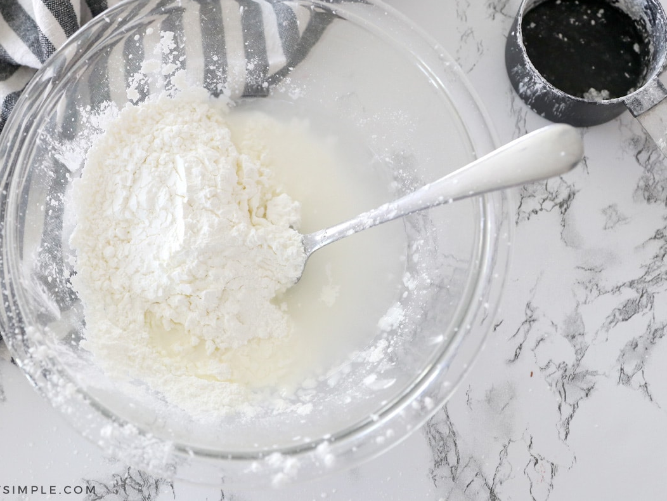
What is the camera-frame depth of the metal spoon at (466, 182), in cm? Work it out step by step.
Opposite edges: (305, 249), (582, 138)
Real span across the line of sight ~ 12.1 cm
Span in the image = sqrt((582 - 305)**2 + (249 - 138)**2) = 298 px
Focal length ~ 860 px
Depth = focal length * real span / span in the image = 860 * 12.1 / 298 = 34.9 cm
